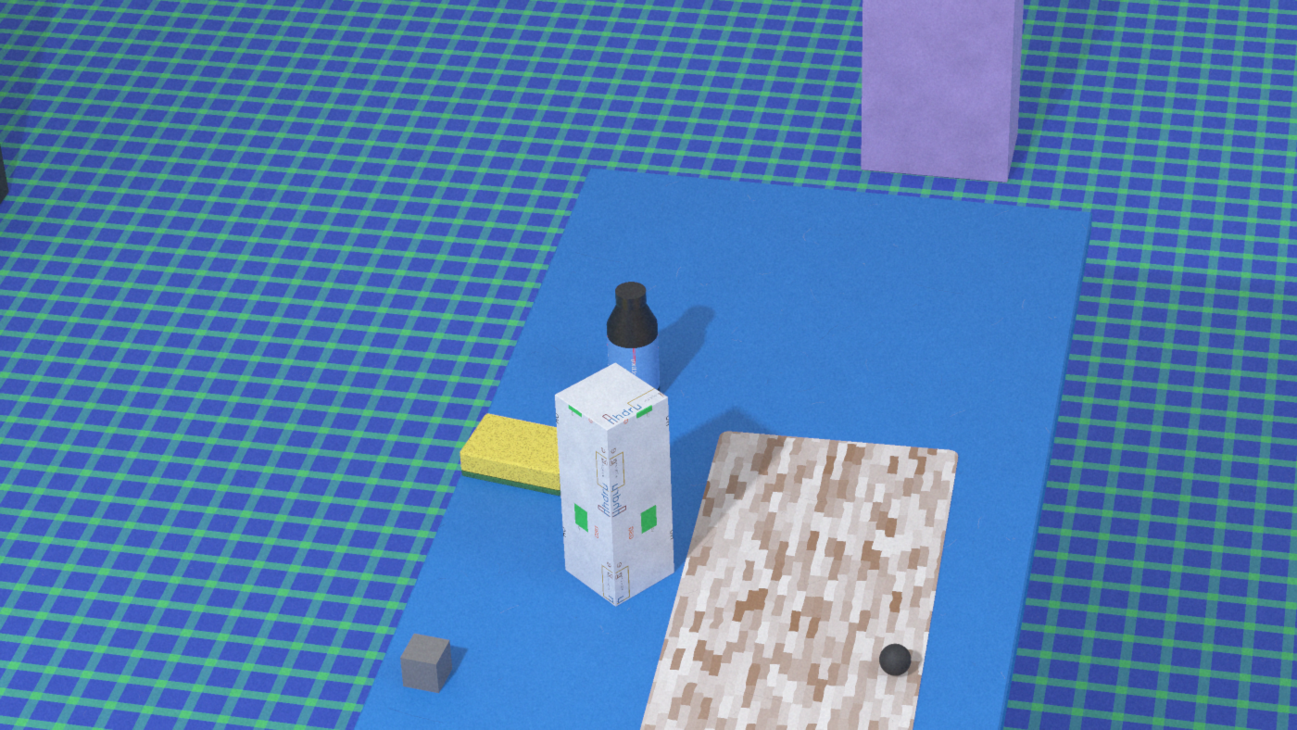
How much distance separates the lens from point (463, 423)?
4.069 metres

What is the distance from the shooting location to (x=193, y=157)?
4623mm

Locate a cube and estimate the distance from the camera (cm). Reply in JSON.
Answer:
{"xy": [426, 662], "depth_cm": 271.1}

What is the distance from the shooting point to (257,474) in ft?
13.107

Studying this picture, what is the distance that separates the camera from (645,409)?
2720 mm

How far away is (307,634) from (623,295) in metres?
0.927

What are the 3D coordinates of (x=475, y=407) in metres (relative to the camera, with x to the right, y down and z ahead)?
(-0.227, 0.055, 4.098)

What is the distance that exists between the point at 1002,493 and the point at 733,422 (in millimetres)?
278

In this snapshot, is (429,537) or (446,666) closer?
(446,666)

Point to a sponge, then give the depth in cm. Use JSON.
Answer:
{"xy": [513, 454], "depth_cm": 295.5}

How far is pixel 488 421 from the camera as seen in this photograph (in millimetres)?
2997

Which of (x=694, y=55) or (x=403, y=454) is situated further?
(x=694, y=55)

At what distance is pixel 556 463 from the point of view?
2.941m

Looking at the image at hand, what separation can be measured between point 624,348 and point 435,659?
43.3 centimetres

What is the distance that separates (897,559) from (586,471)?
1.021ft

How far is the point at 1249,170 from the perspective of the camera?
177.18 inches

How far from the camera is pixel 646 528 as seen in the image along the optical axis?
2.794 m

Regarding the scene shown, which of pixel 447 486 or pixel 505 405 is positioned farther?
pixel 447 486

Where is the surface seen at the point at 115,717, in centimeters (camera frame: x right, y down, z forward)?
(-62.1, 41.0, 363.0)
